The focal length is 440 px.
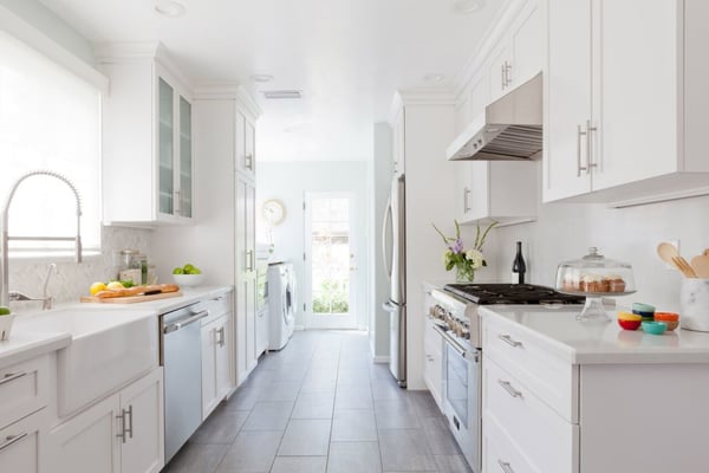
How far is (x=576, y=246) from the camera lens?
2285 mm

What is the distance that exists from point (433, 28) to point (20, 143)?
2332 millimetres

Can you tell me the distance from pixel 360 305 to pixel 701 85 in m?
5.51

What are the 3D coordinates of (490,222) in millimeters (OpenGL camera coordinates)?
(1090, 109, -3479)

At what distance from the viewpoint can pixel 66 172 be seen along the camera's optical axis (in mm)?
2525

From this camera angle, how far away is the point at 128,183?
2.85 m

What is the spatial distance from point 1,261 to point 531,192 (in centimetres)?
282

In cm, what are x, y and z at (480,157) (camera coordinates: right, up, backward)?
(76, 47, -262)

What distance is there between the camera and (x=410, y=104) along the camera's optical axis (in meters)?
3.65

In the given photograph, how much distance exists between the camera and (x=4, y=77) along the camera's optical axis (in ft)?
6.81

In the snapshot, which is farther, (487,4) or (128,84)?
(128,84)

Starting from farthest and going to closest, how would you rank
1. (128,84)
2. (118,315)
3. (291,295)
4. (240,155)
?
1. (291,295)
2. (240,155)
3. (128,84)
4. (118,315)

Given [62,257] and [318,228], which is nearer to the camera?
[62,257]

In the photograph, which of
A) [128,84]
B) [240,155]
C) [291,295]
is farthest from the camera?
[291,295]

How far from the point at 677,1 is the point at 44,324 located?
8.74 ft

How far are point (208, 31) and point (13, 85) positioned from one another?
1062 millimetres

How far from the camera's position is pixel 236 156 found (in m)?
3.54

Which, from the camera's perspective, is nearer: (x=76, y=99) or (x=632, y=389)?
(x=632, y=389)

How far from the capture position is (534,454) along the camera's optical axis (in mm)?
1429

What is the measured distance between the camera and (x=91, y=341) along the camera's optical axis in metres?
1.63

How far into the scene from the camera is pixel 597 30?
148cm

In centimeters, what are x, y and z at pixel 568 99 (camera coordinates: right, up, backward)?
(82, 52, -167)

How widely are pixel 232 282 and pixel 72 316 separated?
1.33m
